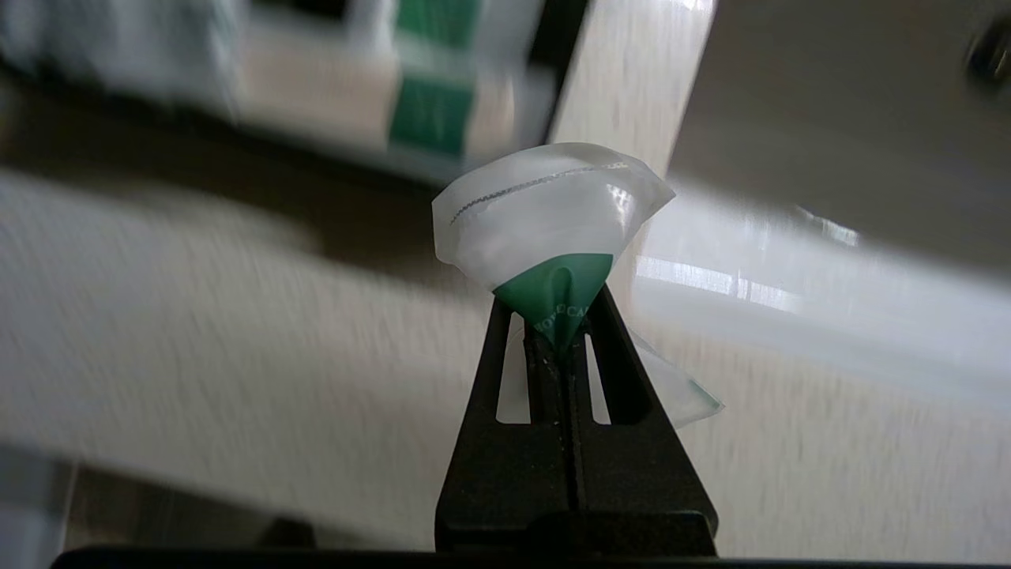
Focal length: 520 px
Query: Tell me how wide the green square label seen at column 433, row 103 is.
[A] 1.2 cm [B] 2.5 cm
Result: [B]
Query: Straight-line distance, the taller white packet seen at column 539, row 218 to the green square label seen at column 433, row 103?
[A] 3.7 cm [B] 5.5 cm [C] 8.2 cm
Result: [C]
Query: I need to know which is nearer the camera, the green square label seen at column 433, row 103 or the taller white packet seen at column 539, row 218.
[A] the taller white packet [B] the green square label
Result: [A]
